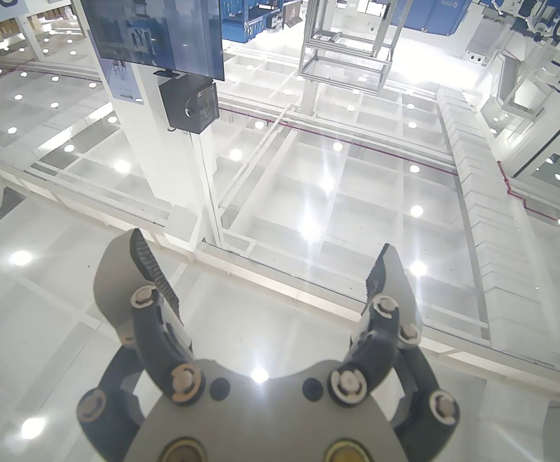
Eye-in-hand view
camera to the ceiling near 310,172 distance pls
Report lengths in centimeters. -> I'd say 401.6 cm.
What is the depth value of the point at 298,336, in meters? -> The point at 298,336 sits about 2.885 m away.
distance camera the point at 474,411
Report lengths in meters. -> Estimated at 2.432 m.
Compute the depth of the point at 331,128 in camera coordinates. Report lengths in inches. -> It's 175.4 in away.
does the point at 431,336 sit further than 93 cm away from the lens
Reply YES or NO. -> YES.
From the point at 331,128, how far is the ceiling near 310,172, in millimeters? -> 1227 mm or so.
